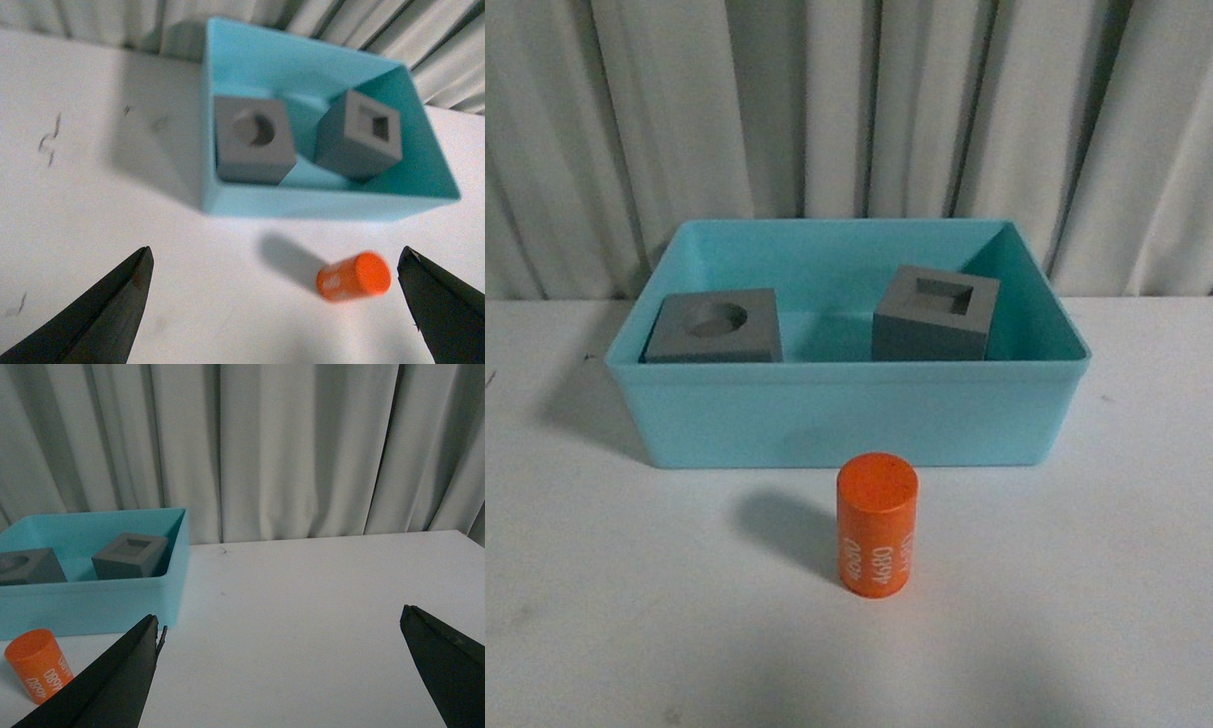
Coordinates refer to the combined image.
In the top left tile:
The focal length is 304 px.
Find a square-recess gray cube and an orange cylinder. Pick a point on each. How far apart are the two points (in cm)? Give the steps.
Square-recess gray cube: at (340, 152), depth ≈ 41.1 cm
Orange cylinder: at (353, 276), depth ≈ 31.0 cm
Offset across the image ≈ 14.1 cm
Depth offset = 41.1 - 31.0 = 10.1 cm
Total distance = sqrt(offset across the image^2 + depth offset^2) = sqrt(14.1^2 + 10.1^2) = 17.3 cm
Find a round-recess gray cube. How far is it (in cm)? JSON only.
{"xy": [236, 155], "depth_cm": 32.3}
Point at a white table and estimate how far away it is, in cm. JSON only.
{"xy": [98, 227], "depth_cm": 33.0}
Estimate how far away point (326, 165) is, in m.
0.45
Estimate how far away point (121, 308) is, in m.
0.08
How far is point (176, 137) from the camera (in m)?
0.41
